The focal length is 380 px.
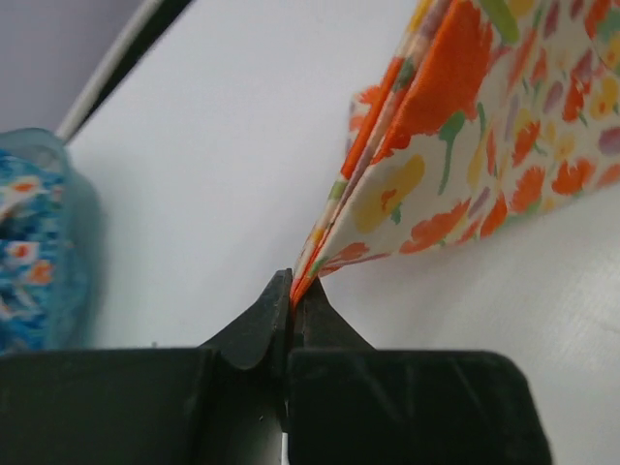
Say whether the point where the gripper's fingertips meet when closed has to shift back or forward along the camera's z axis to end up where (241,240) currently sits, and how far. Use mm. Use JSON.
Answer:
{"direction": "forward", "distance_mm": 240}

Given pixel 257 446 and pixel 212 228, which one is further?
pixel 212 228

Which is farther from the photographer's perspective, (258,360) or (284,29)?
(284,29)

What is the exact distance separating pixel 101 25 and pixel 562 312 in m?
0.642

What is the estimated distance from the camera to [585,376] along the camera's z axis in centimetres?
28.8

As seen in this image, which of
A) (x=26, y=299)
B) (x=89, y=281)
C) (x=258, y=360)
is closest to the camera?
(x=258, y=360)

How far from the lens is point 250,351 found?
0.073 m

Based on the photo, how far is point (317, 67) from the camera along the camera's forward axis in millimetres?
438

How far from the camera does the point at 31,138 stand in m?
0.390

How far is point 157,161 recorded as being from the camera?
1.473 feet

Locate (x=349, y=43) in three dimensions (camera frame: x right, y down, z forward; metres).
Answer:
(0.042, -0.227, 0.438)

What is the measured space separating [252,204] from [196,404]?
37.2cm

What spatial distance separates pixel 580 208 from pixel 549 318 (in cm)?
10.1

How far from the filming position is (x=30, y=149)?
0.394m

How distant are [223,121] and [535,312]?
0.375 metres

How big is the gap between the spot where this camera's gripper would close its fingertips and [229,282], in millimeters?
244

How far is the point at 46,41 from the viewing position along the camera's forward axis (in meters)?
0.469

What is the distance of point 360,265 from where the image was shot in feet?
1.157

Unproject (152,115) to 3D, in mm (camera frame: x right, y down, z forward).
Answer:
(-202, -154, 474)

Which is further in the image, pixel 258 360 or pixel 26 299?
pixel 26 299

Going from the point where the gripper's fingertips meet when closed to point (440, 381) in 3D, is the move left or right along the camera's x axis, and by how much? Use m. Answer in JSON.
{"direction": "right", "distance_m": 0.016}

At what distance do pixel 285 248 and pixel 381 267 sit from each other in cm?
9.6

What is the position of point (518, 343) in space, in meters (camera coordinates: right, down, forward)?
(0.167, 0.085, 0.305)

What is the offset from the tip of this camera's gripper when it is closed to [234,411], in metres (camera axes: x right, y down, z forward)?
(-0.005, 0.007, -0.099)

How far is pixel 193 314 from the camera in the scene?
0.377 meters

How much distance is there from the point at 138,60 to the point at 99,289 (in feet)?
1.127

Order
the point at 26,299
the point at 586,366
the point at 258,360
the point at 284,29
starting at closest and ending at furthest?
the point at 258,360 < the point at 586,366 < the point at 26,299 < the point at 284,29
